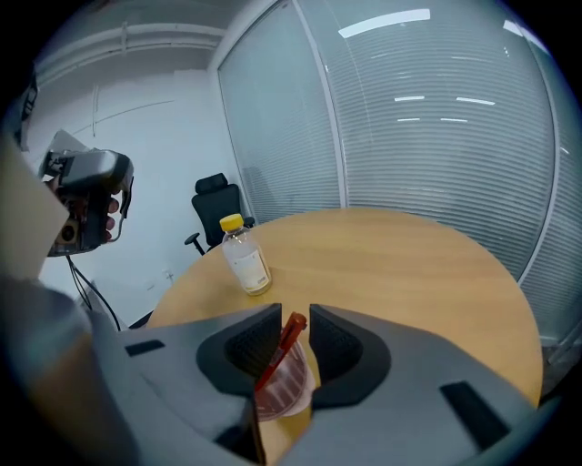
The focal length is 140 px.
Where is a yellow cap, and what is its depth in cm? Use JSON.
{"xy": [232, 222], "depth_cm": 22.5}
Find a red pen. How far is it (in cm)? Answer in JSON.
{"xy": [289, 336], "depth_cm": 9.4}
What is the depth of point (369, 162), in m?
0.59
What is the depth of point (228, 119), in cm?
111.8
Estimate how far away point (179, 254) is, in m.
1.26
